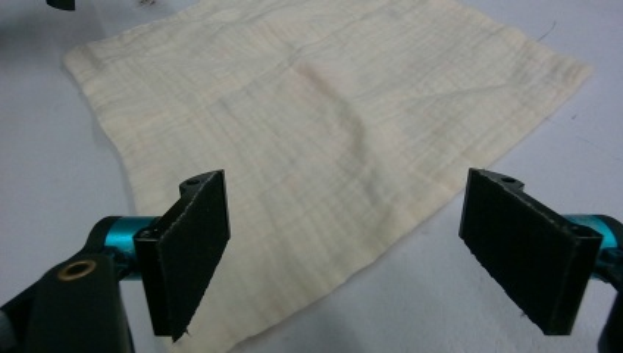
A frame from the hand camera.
Find the distance between the spot at pixel (492, 272) and the camera.
A) 8.6 centimeters B) 70.3 centimeters C) 17.4 centimeters D) 34.9 centimeters
=> A
Find the distance between the spot at pixel (72, 171) and the camera.
A) 19.9 centimeters B) 11.1 centimeters
=> A
Find the distance between the spot at pixel (476, 127) and the camera.
A) 9.6 centimeters B) 71.2 centimeters C) 36.4 centimeters D) 18.7 centimeters
=> D
Find the distance between the spot at pixel (416, 328) and the camera.
A) 12.9 centimeters B) 35.2 centimeters C) 21.4 centimeters
=> A
